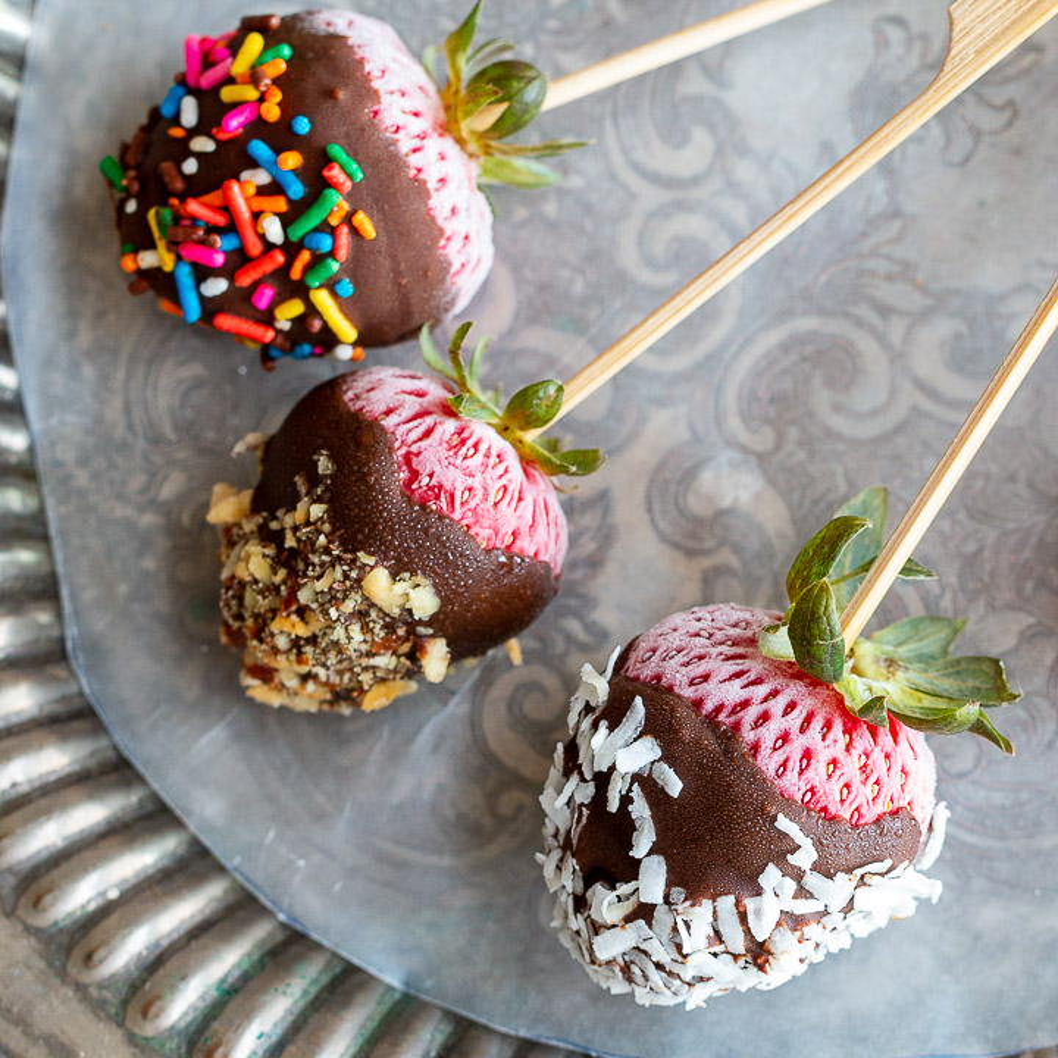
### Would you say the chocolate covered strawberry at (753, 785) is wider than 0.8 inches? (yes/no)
Yes

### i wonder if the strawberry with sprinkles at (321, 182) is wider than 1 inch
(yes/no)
Yes

